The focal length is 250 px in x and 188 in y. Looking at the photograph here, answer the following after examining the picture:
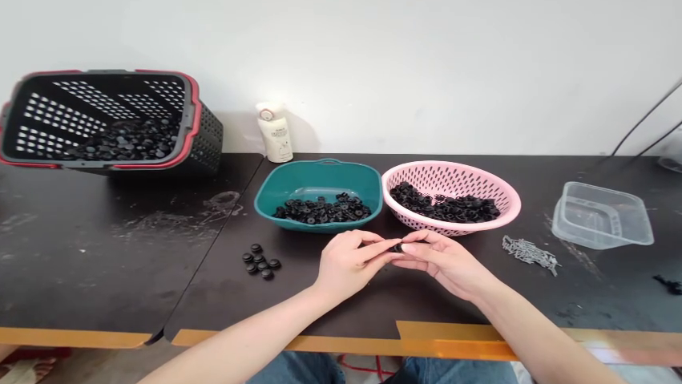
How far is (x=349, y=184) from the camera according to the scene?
23.94 inches

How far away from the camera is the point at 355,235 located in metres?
0.314

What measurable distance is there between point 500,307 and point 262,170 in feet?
1.916

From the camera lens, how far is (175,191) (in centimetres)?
57.3

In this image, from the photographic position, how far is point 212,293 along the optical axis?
1.157 feet

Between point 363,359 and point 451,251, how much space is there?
888mm

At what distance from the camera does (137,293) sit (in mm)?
351

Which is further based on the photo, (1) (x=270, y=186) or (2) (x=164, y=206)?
(2) (x=164, y=206)

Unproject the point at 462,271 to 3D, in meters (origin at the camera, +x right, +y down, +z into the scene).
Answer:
(0.143, 0.126, 0.294)

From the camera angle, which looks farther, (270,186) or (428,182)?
(428,182)

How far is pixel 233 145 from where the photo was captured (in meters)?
0.678

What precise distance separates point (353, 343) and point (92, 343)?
0.335m

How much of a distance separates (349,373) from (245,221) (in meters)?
0.851

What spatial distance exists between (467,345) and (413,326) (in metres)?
0.065

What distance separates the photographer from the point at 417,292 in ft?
1.253

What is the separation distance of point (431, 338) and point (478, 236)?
256mm

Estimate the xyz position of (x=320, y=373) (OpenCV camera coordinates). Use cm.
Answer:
(-3.9, 46.6, 45.7)

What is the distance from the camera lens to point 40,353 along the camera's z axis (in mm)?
754

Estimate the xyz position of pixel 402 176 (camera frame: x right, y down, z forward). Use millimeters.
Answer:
(128, -43, 537)

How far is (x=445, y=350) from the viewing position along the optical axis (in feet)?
0.958
